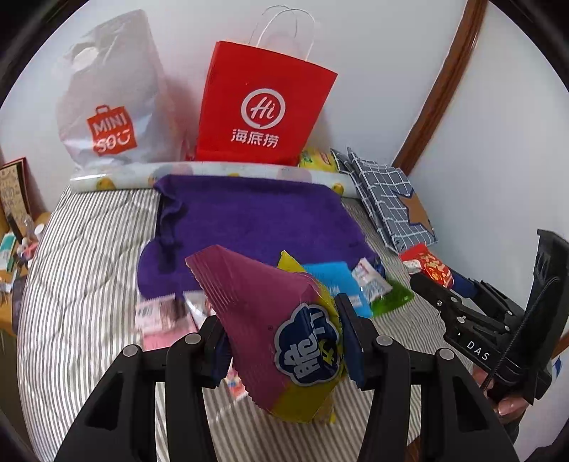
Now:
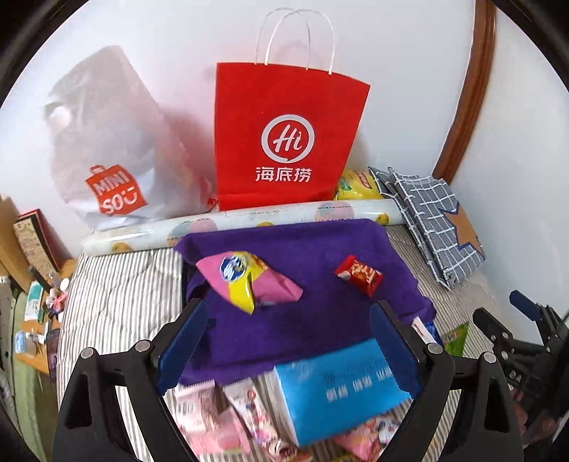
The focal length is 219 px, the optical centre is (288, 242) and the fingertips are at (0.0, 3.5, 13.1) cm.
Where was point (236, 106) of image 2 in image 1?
[226, 76]
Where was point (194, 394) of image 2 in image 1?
[155, 303]
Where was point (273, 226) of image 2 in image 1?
[241, 177]
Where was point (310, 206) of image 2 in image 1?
[274, 167]
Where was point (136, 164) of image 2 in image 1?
[137, 108]
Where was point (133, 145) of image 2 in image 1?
[139, 91]
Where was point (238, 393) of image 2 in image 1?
[196, 299]
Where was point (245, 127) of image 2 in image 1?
[230, 94]
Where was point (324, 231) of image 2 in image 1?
[285, 189]
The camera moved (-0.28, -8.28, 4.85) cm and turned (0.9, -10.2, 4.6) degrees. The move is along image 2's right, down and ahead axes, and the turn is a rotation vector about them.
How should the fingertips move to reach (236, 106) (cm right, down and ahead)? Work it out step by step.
In image 1: (226, 76)
Lens distortion: too large to triangulate
Depth by eye: about 25.6 cm
Right of the camera: about -7.3 cm
Down from the camera: about -18.8 cm
Offset = (right, down, depth) - fingertips = (-7.3, -18.8, 25.6) - (0.0, 3.5, 13.1) = (-7.3, -22.3, 12.5) cm
Between the fingers? no
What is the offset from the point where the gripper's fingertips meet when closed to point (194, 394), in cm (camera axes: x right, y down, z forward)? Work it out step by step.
In image 1: (155, 303)
Lens distortion: too large to triangulate
Depth by eye: about 18.3 cm
Right of the camera: about -10.5 cm
Down from the camera: about 16.9 cm
Offset = (right, down, depth) - fingertips = (-10.5, 16.9, 18.3) - (0.0, 3.5, 13.1) = (-10.5, 13.4, 5.2) cm
Between the fingers? no
